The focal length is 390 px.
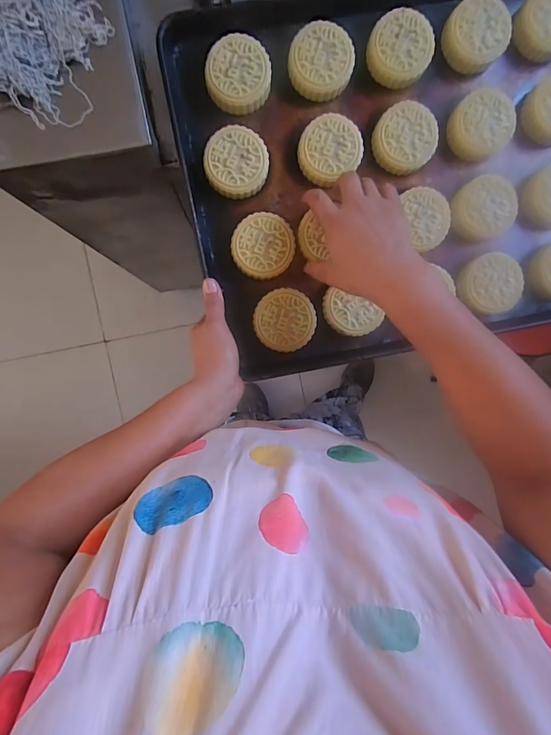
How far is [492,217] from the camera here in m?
0.45

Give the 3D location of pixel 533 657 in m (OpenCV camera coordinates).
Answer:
(0.117, 0.131, 0.177)

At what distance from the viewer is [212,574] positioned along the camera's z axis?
20.3 cm

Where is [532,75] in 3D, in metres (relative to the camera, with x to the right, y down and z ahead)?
(0.305, -0.348, 0.467)

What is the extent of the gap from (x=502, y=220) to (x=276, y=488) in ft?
1.35

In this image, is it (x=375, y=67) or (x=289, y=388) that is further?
(x=289, y=388)

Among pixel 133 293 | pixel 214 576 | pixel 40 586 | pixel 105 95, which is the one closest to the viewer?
pixel 214 576

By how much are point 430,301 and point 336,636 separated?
25.6cm

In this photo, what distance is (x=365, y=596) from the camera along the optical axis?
0.21 metres

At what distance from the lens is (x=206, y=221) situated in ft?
1.50

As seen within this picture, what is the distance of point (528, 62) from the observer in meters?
0.46

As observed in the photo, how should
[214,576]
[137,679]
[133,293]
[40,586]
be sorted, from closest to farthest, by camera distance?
[137,679], [214,576], [40,586], [133,293]

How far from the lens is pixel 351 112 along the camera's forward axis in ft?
1.49

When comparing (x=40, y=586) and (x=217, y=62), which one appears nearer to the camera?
(x=40, y=586)

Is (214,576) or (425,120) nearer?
(214,576)

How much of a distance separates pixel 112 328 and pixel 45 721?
124.5 centimetres

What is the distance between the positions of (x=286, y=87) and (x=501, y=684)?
0.54m

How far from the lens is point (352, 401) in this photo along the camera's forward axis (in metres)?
1.19

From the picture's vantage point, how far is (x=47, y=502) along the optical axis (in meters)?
0.30

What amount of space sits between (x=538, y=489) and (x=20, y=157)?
537 millimetres

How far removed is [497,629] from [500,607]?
0.01 meters

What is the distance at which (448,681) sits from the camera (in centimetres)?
17.6

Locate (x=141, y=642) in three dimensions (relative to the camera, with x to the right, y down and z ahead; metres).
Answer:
(-0.057, 0.117, 0.167)
